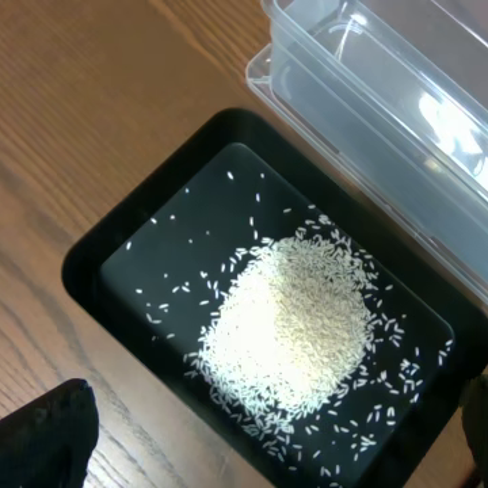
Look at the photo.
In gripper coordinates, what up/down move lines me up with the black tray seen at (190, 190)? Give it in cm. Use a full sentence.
The up/down offset of the black tray seen at (190, 190) from the tool axis, in gripper coordinates, is 4.5 centimeters down.
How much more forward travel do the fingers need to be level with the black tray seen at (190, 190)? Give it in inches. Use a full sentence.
To be level with the black tray seen at (190, 190), the gripper must still advance 10.5 inches.
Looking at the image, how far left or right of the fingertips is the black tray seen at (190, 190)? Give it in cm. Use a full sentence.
The off-center distance of the black tray seen at (190, 190) from the gripper centerline is 7.0 centimeters left.
